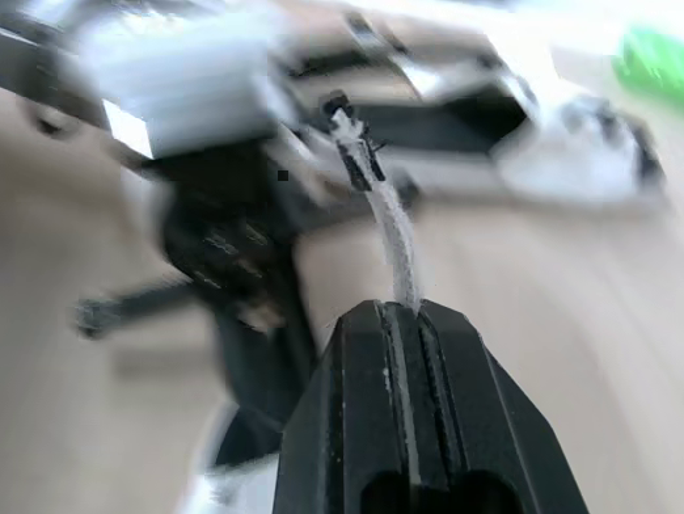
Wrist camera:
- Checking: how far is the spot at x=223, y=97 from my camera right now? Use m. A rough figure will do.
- 0.15 m
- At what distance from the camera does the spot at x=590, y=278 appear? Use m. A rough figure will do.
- 0.34 m
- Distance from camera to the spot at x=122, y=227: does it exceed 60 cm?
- no
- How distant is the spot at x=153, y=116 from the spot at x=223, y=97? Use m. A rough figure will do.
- 0.02 m
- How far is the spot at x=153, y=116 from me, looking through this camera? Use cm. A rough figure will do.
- 15 cm
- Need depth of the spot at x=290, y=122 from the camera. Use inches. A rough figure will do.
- 6 in
